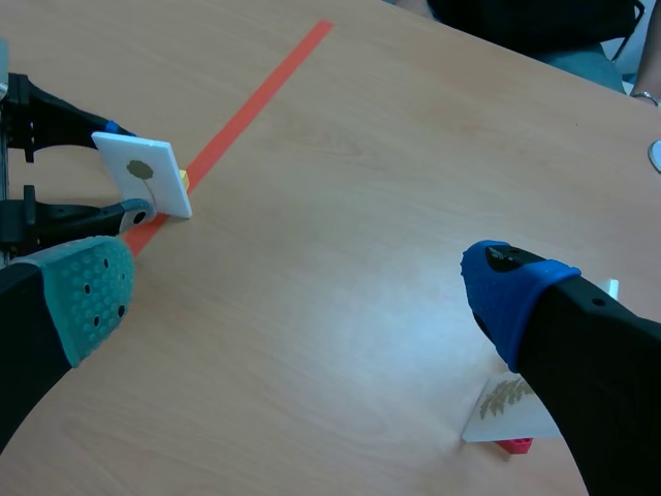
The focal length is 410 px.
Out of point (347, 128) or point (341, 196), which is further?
point (347, 128)

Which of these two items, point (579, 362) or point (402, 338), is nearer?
point (579, 362)

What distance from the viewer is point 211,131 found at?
42.1cm

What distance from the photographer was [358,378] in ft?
1.045

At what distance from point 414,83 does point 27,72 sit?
1.427 feet

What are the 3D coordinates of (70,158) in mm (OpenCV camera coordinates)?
(-255, -84, 382)

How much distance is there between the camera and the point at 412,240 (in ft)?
1.273

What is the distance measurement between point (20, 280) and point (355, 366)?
0.901ft

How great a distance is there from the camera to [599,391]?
0.234ft

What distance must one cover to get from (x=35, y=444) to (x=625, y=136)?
67.3 centimetres

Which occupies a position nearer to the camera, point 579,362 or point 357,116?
point 579,362

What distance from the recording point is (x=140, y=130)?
40.9cm

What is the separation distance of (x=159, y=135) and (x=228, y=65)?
0.130 m

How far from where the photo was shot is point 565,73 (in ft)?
1.819

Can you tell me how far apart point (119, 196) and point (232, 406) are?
8.56 inches

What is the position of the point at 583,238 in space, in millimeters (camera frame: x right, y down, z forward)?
(256, -8, 416)

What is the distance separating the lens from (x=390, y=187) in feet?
1.363

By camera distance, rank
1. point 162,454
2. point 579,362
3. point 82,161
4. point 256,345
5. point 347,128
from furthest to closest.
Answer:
point 347,128, point 82,161, point 256,345, point 162,454, point 579,362

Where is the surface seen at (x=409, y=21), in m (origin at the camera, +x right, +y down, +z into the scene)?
(0.102, -0.318, 0.566)

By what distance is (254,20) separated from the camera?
20.49 inches

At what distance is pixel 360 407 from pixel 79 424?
0.200 meters

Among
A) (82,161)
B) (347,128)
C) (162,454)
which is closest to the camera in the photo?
(162,454)

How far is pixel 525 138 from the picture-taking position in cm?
47.9
